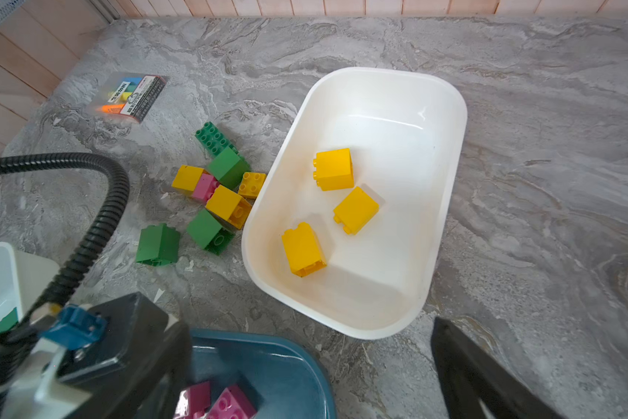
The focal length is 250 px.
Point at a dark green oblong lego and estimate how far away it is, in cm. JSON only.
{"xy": [208, 134], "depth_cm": 36.7}
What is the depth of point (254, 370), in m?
0.243
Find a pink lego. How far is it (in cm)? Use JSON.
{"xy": [206, 185], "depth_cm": 31.4}
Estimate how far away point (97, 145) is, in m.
0.455
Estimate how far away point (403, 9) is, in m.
0.422
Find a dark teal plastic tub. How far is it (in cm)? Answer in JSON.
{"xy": [272, 368], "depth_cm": 23.9}
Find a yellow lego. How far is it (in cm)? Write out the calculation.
Pixel: (302, 248)
Edges: (286, 255), (318, 243)
Span in the image = √((318 - 286)² + (255 - 243)²) = 34 px
True span ≈ 3.4 cm
Depth = focal length × true span / span in the image = 250 × 3.4 / 34 = 25.0 cm
